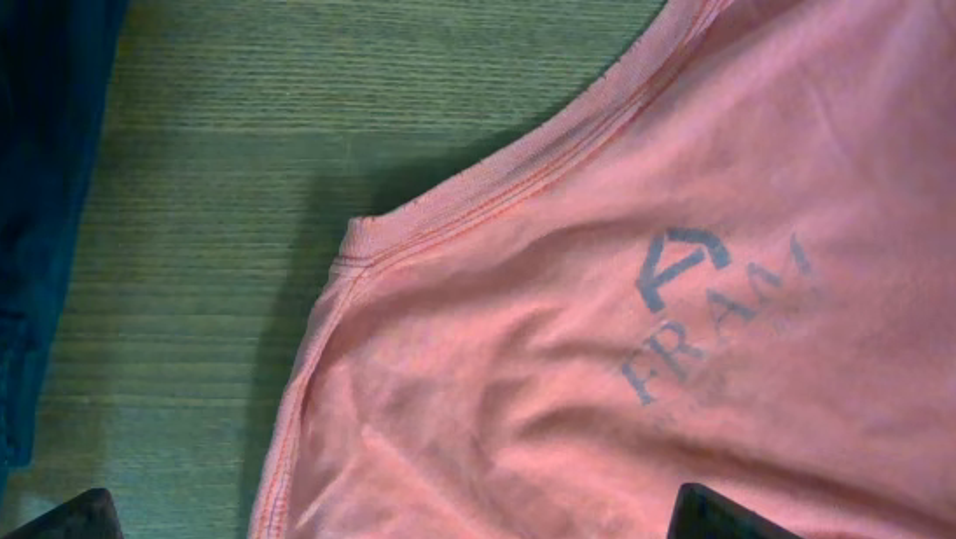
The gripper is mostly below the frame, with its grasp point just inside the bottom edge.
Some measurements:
how much sideways and how much vertical for the gripper to target the dark garment at (32, 44)
In centimetres, please. 11.2 cm left, 7.1 cm up.
What's the distance between the gripper's fingertips and the T-shirt at (645, 315), in centimetres? 17.3 cm.
How far must the jaws travel forward to reach the level of the dark garment at (32, 44), in centimetres? 12.0 cm.
